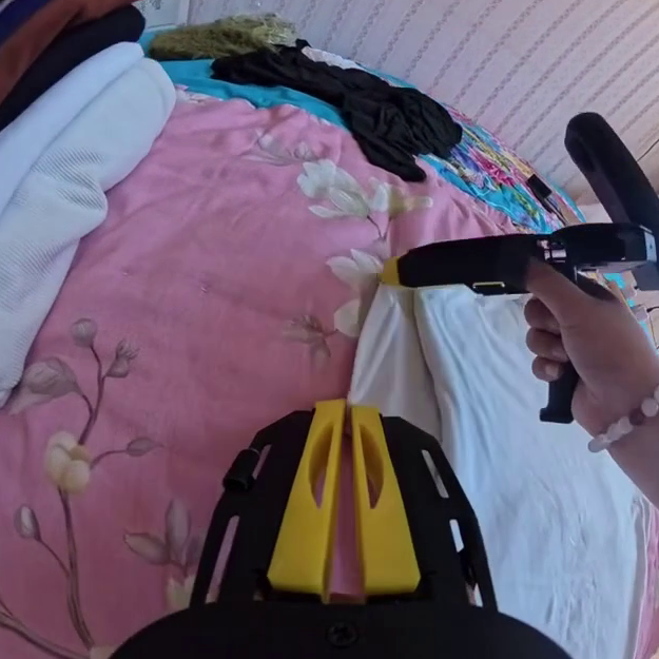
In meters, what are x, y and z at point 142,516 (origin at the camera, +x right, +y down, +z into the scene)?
(-0.099, 0.087, 0.114)

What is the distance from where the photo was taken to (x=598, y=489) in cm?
24.4

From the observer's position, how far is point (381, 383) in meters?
0.221

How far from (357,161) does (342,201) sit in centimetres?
12.5

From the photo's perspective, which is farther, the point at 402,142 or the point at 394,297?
the point at 402,142

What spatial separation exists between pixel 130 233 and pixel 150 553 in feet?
0.733

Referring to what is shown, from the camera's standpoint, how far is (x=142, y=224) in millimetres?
217

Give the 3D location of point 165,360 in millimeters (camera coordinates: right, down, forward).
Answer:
(-101, 14, 168)

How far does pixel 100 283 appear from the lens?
17.9 cm

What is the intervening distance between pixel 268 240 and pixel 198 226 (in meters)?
0.060

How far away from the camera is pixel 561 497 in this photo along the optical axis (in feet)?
0.725

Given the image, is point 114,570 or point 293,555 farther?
point 114,570

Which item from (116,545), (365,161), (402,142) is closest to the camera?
(116,545)

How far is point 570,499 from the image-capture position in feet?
0.732

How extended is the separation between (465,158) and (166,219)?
2.585 feet

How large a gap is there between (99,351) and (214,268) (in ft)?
0.328

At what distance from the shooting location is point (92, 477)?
11.4cm

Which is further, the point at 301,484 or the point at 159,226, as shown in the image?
the point at 159,226

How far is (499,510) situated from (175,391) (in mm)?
266

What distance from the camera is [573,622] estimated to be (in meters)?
0.135

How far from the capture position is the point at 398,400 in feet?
0.719

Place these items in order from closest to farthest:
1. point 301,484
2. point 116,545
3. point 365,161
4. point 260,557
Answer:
point 260,557 → point 301,484 → point 116,545 → point 365,161

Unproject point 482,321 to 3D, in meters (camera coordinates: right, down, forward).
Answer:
(0.173, -0.016, 0.316)
